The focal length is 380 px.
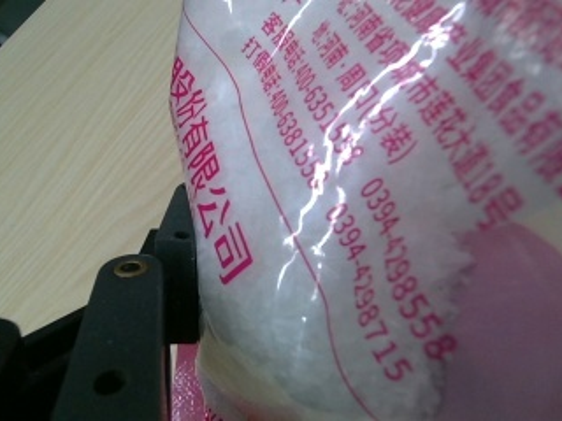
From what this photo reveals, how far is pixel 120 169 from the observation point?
9.02 inches

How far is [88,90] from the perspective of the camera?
0.283 metres

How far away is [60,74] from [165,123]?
153 millimetres

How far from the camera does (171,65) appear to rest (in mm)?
260

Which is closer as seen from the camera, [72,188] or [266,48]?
[266,48]

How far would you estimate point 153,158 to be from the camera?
22.3 centimetres

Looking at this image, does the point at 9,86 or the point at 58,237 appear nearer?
the point at 58,237

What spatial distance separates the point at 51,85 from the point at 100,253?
0.634ft

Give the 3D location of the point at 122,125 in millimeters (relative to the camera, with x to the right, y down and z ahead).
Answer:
(-107, -58, 249)

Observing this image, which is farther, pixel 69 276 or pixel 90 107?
pixel 90 107

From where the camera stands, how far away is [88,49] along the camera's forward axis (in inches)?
12.31

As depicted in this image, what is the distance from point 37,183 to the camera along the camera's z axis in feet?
0.826

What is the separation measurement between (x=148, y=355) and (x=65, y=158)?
0.253 m

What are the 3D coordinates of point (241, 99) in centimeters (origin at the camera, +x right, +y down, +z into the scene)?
(-0.7, -1.9, 6.4)

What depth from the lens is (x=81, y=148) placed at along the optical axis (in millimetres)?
253

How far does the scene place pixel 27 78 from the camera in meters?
0.332

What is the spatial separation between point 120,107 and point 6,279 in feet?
0.439

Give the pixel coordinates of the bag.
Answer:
[404, 200]
